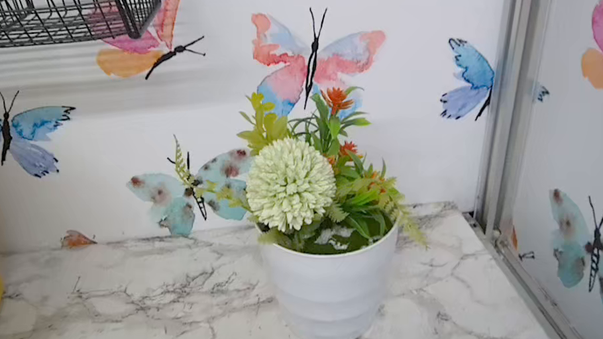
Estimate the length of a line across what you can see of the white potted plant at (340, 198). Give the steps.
True span ~ 10.8 cm
Edge pixels: (259, 237), (387, 177)
Span in the image = sqrt((387 - 259)**2 + (237 - 177)**2) = 141 px
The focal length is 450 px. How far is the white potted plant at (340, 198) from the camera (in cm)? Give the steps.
Distance = focal length * true span / span in the image = 450 * 10.8 / 141 = 34.5 cm
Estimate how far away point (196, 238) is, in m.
0.557
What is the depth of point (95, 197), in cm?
53.5
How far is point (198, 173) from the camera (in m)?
0.533
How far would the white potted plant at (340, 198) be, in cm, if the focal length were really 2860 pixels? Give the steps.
Distance = focal length * true span / span in the image = 2860 * 10.8 / 141 = 219.1 cm
